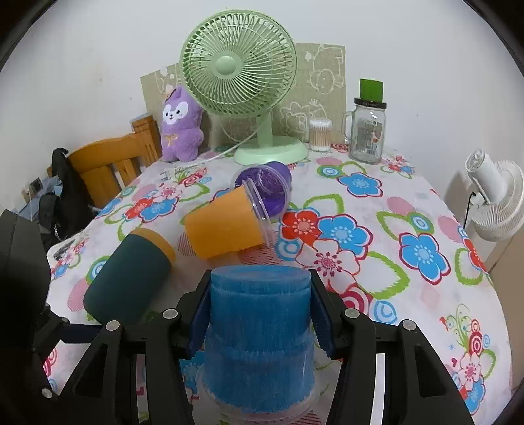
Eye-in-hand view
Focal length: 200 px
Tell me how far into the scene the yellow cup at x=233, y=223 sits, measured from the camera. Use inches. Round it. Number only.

8

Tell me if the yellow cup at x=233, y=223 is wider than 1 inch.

yes

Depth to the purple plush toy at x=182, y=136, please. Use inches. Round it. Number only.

18

